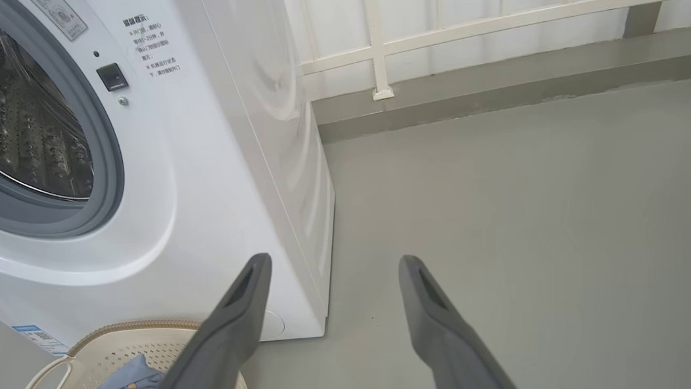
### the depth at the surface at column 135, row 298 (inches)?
I'd estimate 17.8 in.

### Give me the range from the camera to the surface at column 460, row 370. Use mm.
It's roughly 68 mm from the lens.

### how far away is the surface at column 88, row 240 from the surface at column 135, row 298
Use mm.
Around 106 mm.

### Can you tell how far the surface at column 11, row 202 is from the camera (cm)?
40.9 cm, roughly.

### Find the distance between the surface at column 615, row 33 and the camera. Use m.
It's roughly 1.109 m from the lens.

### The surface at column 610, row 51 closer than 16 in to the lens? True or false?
False

